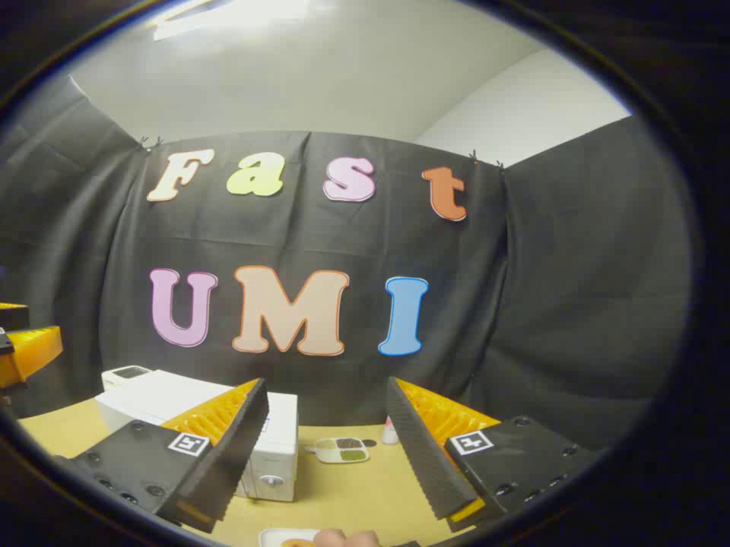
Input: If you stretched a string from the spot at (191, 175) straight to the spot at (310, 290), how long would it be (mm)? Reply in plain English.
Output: Roughly 722 millimetres in a straight line.
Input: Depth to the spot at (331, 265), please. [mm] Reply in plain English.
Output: Estimated at 821 millimetres.
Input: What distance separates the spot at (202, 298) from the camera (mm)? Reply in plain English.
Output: I'd estimate 695 millimetres.
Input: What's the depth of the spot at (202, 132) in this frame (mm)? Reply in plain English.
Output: The depth is 1395 millimetres.
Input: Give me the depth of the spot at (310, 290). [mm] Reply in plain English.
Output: Estimated at 795 millimetres.
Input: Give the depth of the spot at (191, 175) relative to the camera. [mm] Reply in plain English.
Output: Somewhere near 716 millimetres.
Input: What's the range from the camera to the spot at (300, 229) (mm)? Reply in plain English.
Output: I'd say 814 millimetres.
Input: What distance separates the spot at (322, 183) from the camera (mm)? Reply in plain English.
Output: The spot at (322, 183) sits about 850 millimetres away.
